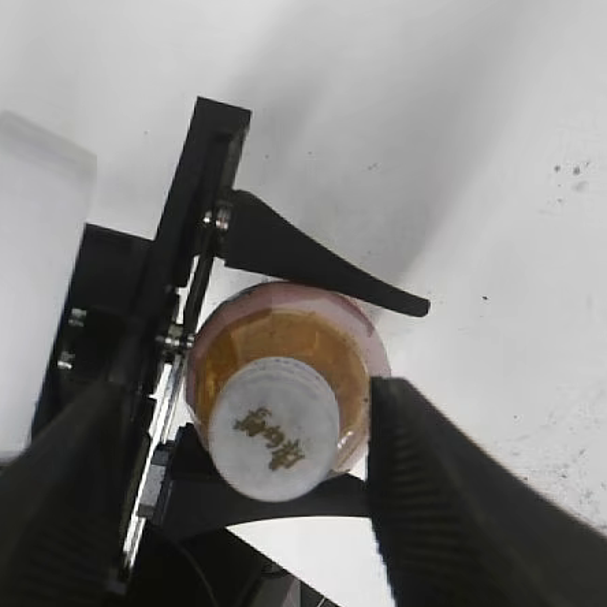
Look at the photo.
Q1. In the image from the wrist camera, what shift lines the gripper up on the cap at (278, 431) (centimetres)? Round it.
A1. right: 1 cm; down: 2 cm

